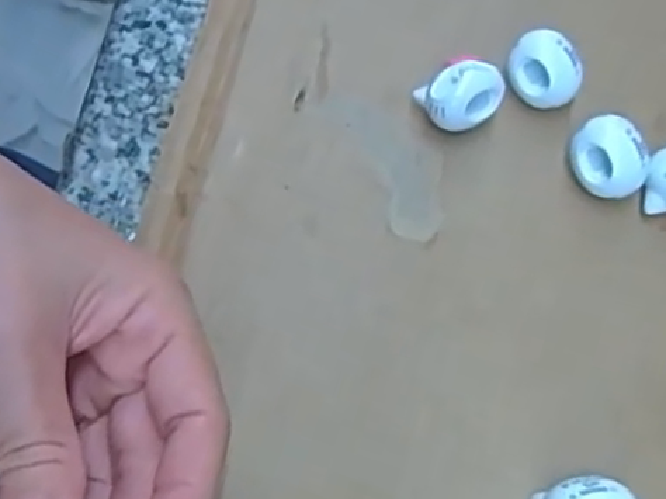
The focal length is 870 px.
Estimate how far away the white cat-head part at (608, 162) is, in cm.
27.9
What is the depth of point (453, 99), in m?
0.277
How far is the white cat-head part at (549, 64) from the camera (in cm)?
28.9
